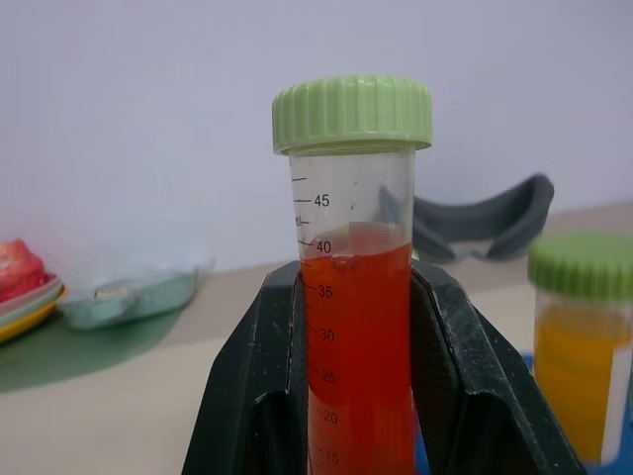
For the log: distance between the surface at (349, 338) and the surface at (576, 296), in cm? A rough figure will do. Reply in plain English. The distance separating the surface at (349, 338) and the surface at (576, 296) is roughly 8 centimeters.
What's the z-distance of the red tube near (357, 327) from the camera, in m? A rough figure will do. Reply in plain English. The red tube near (357, 327) appears at a camera distance of 0.08 meters.
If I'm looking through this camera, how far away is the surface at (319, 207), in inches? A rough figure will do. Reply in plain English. The surface at (319, 207) appears at a camera distance of 3 inches.
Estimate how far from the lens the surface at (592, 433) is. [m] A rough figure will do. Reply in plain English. Along the camera's viewing axis, the surface at (592, 433) is 0.13 meters out.
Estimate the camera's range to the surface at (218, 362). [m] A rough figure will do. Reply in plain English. Measured from the camera, the surface at (218, 362) is 0.06 meters away.
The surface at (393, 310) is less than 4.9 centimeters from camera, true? no
